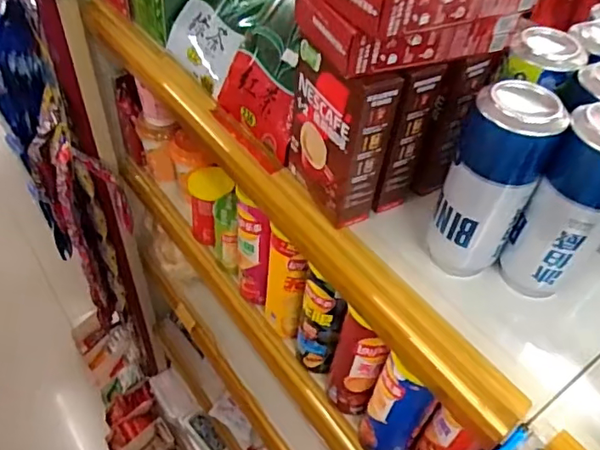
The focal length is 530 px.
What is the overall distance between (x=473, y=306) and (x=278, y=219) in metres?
0.208

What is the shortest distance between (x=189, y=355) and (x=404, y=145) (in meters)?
1.045

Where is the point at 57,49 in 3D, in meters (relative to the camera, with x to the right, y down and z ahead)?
(-0.385, -0.278, 0.841)

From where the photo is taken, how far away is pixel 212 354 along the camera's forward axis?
106.3 centimetres

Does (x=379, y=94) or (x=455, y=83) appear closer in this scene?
(x=379, y=94)

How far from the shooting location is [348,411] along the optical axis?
676mm

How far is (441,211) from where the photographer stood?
445 mm

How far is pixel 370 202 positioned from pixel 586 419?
0.242 meters

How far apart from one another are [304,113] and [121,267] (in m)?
0.879

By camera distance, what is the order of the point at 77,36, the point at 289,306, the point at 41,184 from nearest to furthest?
the point at 289,306 → the point at 77,36 → the point at 41,184

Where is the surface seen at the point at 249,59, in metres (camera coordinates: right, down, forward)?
(-0.054, -0.176, 0.566)

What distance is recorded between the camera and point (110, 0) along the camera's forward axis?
75.4cm

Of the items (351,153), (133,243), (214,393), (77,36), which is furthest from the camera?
(214,393)

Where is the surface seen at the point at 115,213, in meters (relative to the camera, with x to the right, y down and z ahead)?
(-0.376, -0.023, 1.079)

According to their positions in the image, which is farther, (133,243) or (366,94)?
(133,243)

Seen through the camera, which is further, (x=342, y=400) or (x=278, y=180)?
(x=342, y=400)

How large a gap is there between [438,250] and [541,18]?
0.399 meters

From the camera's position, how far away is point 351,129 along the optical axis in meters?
0.423

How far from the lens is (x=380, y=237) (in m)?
0.487

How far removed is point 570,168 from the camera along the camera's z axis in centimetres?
38.0

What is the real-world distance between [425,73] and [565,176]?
130 mm

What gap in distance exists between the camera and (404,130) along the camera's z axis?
0.450 meters

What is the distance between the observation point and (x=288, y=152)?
0.542 m
